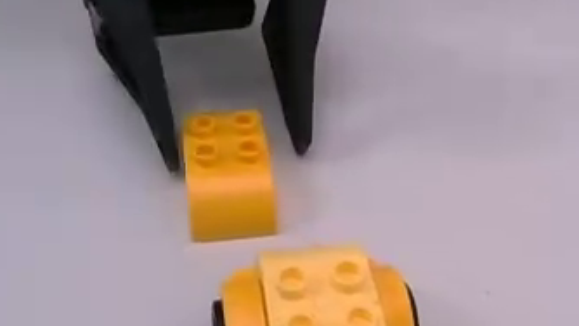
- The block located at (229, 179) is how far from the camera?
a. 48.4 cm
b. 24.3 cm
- b
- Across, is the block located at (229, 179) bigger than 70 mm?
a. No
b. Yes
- a
